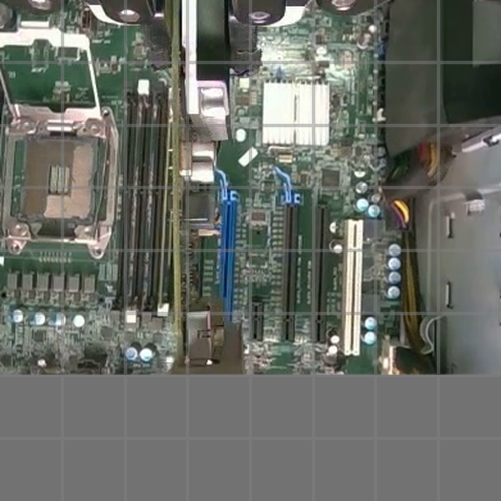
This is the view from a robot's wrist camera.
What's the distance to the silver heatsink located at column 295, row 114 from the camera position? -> The distance from the camera to the silver heatsink located at column 295, row 114 is 33.8 cm.
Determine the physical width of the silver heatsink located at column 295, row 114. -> The silver heatsink located at column 295, row 114 is roughly 4.5 cm across.
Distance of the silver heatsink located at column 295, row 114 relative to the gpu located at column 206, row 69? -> The estimated distance from the silver heatsink located at column 295, row 114 to the gpu located at column 206, row 69 is 21.5 cm.
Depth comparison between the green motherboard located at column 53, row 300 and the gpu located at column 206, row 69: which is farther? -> In terms of distance to the camera, between the green motherboard located at column 53, row 300 and the gpu located at column 206, row 69 the larger belongs to the green motherboard.
